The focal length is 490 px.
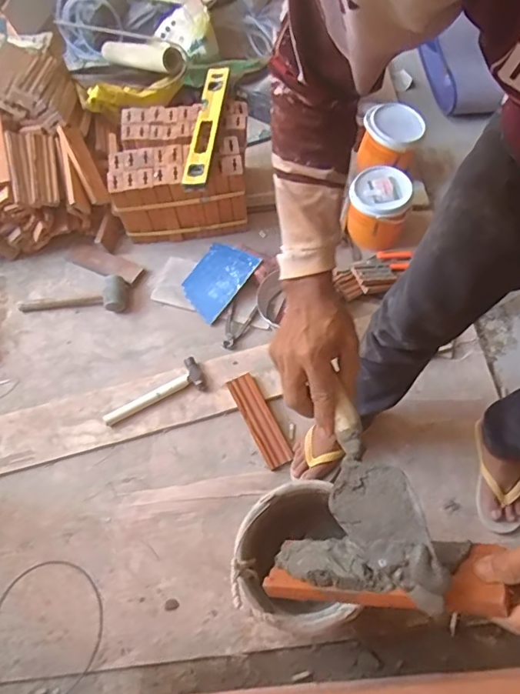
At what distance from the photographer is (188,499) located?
1093mm

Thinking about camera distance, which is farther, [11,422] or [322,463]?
[11,422]

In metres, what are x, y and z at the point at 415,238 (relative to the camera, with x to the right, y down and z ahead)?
(0.435, -0.306, 1.369)

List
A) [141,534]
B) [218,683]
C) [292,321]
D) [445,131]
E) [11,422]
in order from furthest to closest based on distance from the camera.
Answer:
[445,131], [11,422], [141,534], [218,683], [292,321]

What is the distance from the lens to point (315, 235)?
1.594 ft

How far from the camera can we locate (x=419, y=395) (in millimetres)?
1151

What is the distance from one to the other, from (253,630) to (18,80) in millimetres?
1494

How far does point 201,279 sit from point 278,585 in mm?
933

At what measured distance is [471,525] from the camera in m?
1.023

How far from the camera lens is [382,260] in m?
1.328

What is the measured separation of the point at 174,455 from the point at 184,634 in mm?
364

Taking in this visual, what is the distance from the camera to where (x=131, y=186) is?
3.952ft

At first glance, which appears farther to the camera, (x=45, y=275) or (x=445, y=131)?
(x=445, y=131)

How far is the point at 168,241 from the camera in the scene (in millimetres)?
1411

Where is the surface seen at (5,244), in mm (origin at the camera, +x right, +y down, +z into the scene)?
(-714, -288, 1366)

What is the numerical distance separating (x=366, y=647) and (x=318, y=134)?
949 millimetres

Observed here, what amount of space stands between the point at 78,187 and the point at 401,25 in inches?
47.49

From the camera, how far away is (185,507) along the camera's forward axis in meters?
1.086

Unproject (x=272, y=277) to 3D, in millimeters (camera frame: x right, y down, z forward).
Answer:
(33, -181, 1270)

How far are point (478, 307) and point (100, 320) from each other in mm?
958

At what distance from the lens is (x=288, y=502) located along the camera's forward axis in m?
0.934

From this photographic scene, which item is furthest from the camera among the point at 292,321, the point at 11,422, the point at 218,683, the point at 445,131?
the point at 445,131

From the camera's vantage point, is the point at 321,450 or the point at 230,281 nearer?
the point at 321,450
